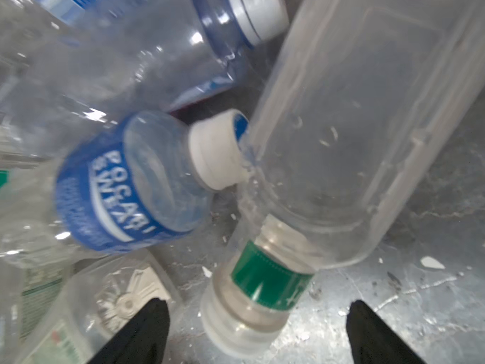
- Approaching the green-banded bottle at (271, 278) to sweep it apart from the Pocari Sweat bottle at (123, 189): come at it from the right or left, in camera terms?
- left
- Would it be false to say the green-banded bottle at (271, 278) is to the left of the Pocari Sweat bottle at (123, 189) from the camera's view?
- yes
